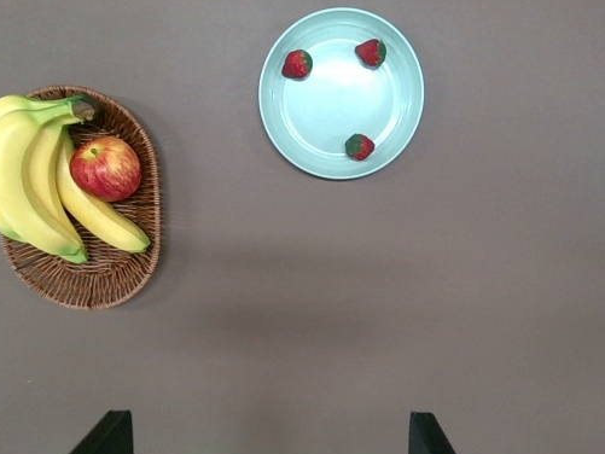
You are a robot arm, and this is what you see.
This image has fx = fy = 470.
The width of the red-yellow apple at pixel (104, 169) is 7.8 centimetres.
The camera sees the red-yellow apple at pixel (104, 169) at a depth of 53.0 centimetres.
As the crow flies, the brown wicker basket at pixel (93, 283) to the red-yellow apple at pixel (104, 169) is 17.2 centimetres.
